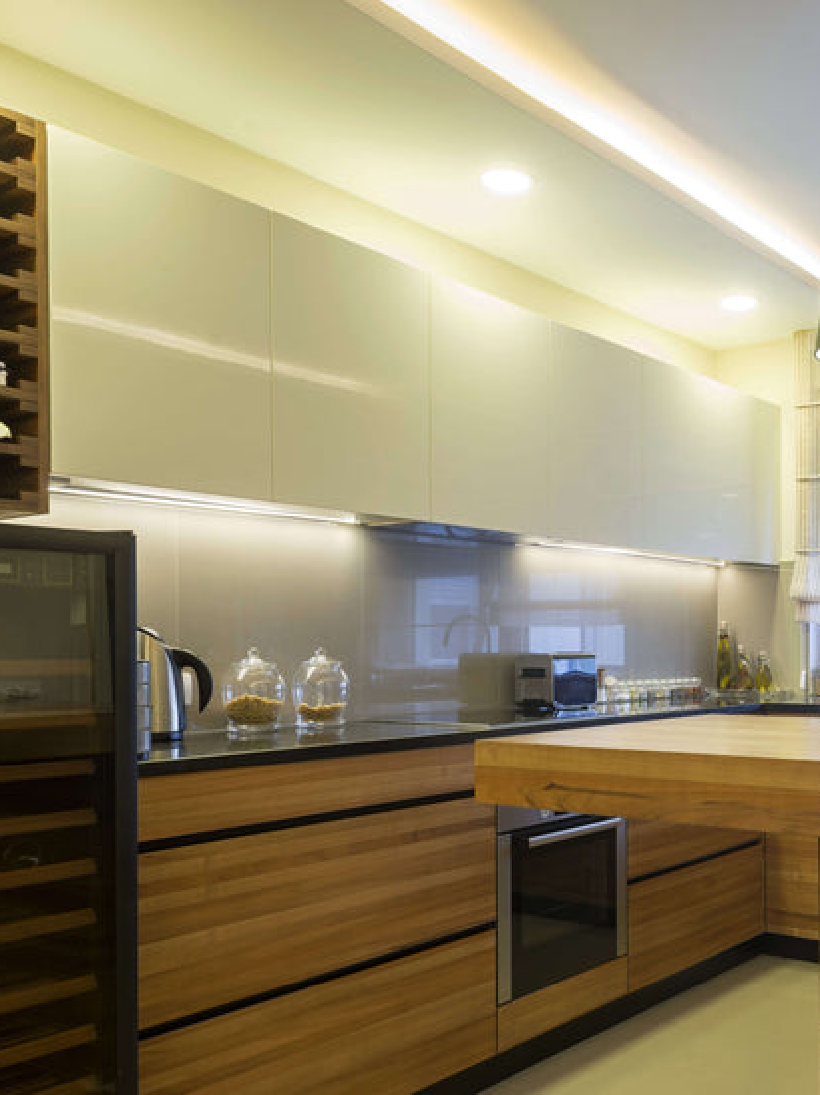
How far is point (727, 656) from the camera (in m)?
5.141
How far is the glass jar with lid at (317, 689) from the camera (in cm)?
310.2
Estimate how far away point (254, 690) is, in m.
2.916
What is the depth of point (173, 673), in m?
2.574
